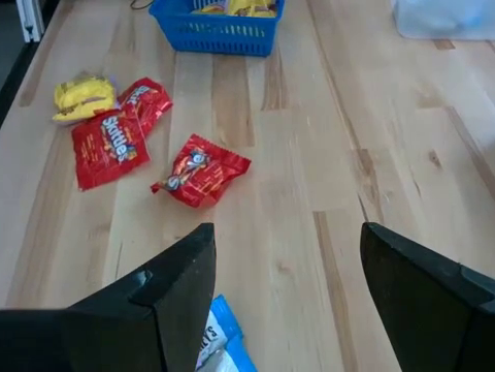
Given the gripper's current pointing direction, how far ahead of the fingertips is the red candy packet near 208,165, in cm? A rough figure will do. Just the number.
20
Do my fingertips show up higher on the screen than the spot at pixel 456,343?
yes
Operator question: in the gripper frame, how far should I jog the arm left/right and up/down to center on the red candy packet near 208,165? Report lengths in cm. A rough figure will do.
left: 6 and down: 4
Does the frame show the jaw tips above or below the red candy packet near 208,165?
below
